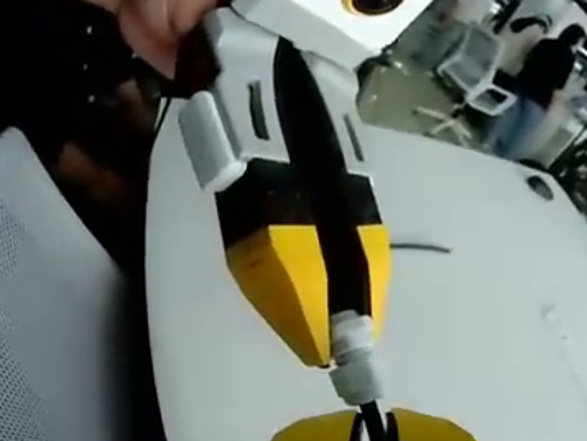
the gland located at [349, 348] camera depth:
4.3 in.
pixel [541, 137] camera distance:
114.6 in.
pixel [380, 32] depth estimate:
4.8 in.
nearer item, pixel [579, 352] vs pixel [349, 359]:
Pixel [349, 359].
farther object (pixel [245, 278] | pixel [94, 246]):
Pixel [94, 246].
